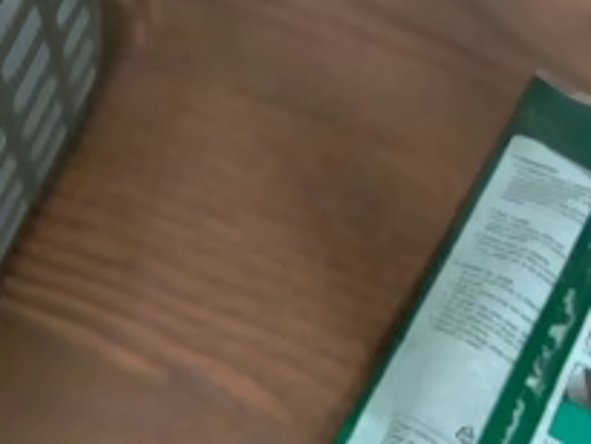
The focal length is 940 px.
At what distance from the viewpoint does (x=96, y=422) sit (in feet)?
1.35

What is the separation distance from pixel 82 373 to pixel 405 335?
0.14 meters

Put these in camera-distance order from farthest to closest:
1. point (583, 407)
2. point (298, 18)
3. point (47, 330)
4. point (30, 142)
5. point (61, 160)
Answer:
point (298, 18), point (61, 160), point (47, 330), point (583, 407), point (30, 142)

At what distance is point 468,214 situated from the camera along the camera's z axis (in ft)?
1.46

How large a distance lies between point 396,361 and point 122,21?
0.22 m

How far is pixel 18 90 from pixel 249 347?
6.18 inches

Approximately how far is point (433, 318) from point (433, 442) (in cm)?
5.6

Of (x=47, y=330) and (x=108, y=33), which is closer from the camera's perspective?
(x=47, y=330)

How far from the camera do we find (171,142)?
460 mm

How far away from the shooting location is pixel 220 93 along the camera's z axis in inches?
18.52

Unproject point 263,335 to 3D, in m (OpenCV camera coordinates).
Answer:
(-0.013, 0.051, 0.427)

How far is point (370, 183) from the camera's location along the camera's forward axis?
45.6cm

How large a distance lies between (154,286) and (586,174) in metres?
0.21

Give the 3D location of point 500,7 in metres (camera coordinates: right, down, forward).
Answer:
(0.110, -0.115, 0.495)

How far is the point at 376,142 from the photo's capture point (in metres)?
0.46

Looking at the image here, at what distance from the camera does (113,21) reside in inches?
19.03

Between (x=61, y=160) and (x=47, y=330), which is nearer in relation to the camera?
(x=47, y=330)

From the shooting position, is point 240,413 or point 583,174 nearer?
point 240,413

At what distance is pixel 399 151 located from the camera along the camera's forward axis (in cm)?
46.2

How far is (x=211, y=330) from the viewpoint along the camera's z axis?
428mm

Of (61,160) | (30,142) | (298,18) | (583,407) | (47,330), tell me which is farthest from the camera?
(298,18)

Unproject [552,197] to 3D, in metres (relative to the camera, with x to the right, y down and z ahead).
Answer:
(0.124, -0.012, 0.442)

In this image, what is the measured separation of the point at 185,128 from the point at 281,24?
2.99 inches
